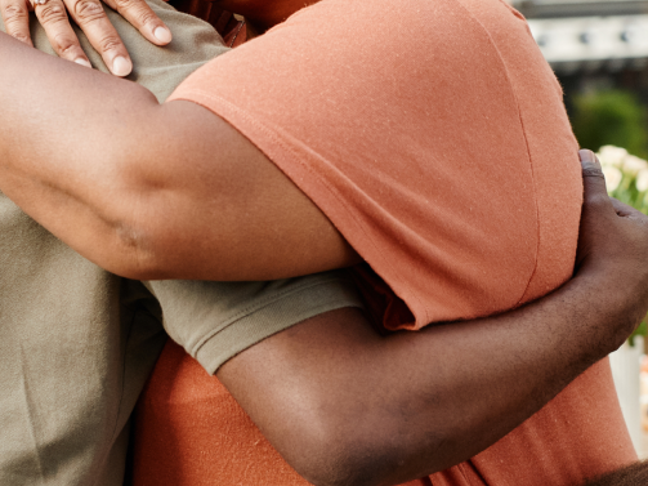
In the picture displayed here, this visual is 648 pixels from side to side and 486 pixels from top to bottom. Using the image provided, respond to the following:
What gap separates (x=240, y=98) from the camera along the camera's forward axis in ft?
3.42

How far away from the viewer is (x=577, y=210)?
4.08 ft

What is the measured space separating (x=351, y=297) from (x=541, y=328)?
0.51 feet

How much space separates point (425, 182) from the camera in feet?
3.55

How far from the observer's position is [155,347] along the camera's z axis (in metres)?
1.19

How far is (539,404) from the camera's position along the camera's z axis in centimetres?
119

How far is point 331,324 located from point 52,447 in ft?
0.68

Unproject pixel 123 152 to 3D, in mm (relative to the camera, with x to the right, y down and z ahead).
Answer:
(-124, -56, 1017)

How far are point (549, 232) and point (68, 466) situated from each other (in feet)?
1.25

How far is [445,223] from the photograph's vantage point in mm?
1099

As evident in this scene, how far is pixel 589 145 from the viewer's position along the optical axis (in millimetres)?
6127

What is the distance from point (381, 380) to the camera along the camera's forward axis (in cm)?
107

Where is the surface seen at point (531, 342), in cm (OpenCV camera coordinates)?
(14, 7, 116)

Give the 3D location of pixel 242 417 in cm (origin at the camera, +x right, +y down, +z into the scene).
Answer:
(-6, 13, 120)

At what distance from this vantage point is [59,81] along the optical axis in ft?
3.51

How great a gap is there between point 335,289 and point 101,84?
0.67ft
